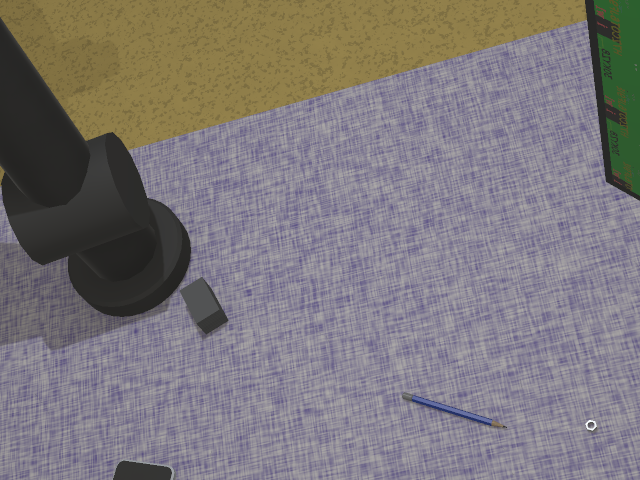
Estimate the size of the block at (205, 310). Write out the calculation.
Physical size: about 5.6 cm
Edges: (191, 283), (215, 327)
Apparent size = sqrt((215 - 191)^2 + (327 - 283)^2) = 50 px
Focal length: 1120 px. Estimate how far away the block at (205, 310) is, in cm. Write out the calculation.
Distance from the camera = focal length * physical size / apparent size = 1120 * 5.6 / 50 = 125.4 cm
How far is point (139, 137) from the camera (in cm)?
264.2
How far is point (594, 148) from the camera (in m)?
1.23
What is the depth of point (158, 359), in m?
1.25
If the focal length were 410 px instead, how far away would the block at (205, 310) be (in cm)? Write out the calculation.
Distance from the camera = focal length * physical size / apparent size = 410 * 5.6 / 50 = 45.9 cm
